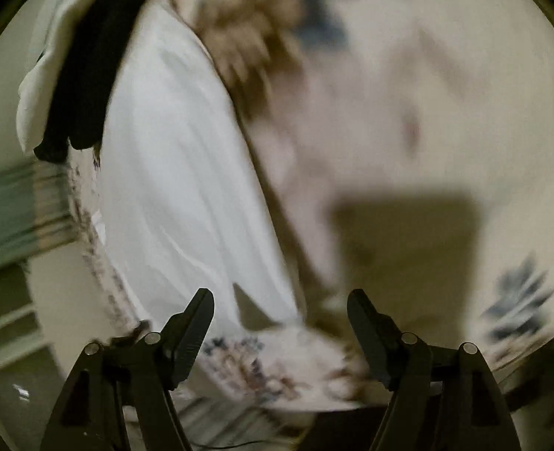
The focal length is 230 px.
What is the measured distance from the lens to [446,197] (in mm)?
76

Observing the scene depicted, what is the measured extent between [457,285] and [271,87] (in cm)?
13.8

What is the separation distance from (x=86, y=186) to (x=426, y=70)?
31.36 inches

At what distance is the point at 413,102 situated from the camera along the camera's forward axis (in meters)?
0.073

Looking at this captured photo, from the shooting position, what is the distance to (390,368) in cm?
5.9

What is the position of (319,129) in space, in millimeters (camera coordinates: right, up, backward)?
(20, 46, -101)

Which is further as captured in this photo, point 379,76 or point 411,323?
point 411,323

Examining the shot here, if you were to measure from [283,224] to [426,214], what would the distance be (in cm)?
7.5

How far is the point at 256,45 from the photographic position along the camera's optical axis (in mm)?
105

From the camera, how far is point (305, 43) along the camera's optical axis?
90 mm

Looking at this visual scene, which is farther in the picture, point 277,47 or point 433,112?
point 277,47

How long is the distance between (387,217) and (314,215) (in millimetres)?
36

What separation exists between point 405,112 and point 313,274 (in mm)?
95

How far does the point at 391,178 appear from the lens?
0.088 meters

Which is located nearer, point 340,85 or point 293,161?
point 340,85

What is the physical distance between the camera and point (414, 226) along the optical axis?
3.46 inches

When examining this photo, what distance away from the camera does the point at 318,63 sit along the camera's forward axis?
0.297ft

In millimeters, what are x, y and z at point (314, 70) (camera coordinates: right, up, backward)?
(18, 77, -93)

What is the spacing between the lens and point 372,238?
0.101m

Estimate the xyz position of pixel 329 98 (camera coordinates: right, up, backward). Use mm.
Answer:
(24, 60, -94)
